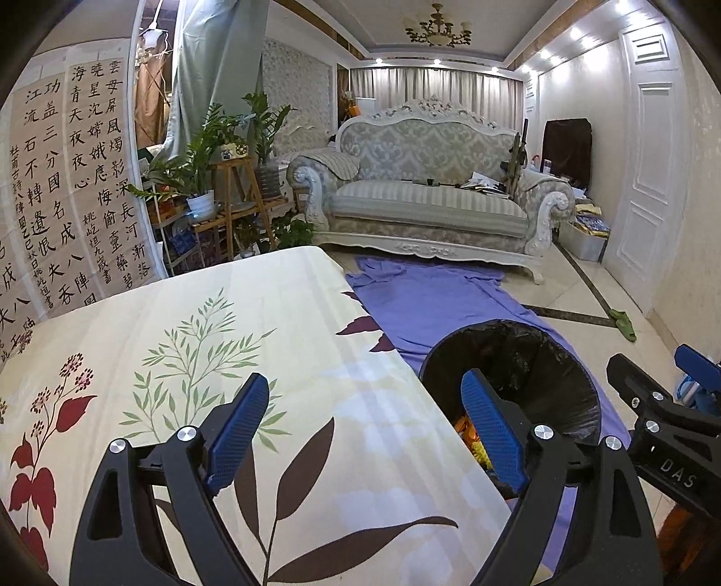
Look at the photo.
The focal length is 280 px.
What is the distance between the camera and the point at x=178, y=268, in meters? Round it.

1.36

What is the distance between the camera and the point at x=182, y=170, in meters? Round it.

1.05

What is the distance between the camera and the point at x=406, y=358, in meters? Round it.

1.10

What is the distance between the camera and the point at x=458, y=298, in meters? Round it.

1.43

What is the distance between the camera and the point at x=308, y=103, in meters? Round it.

3.31

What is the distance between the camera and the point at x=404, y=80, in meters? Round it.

4.26

